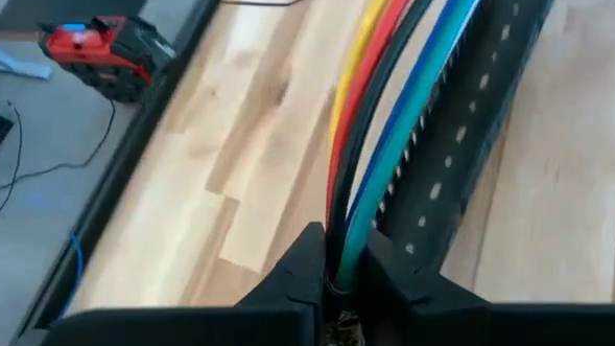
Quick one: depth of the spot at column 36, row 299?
Approx. 310 millimeters.
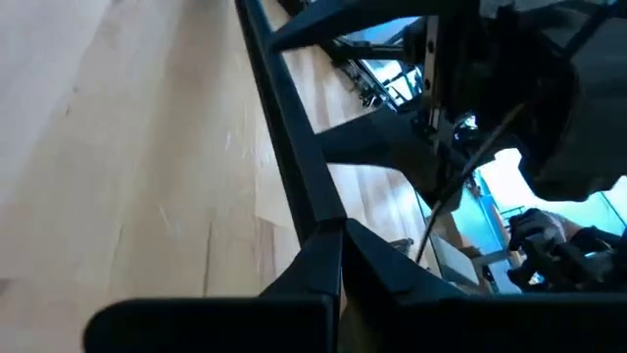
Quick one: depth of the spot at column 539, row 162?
Approx. 129 millimeters.
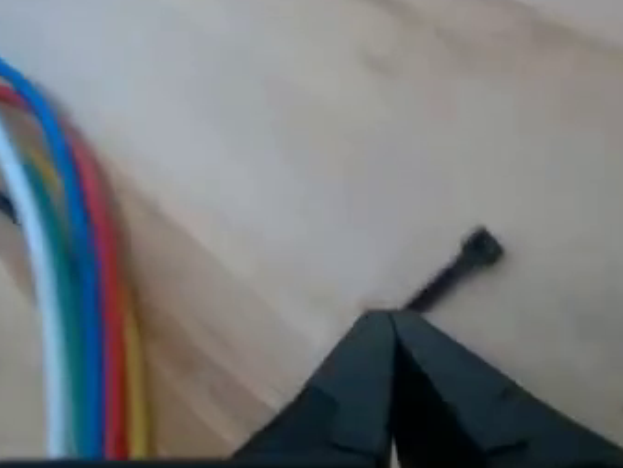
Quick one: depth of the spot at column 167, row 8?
Approx. 179 millimeters.
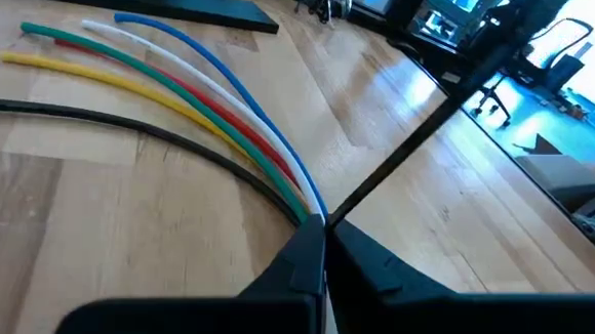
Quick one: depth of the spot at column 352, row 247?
Approx. 79 millimeters.
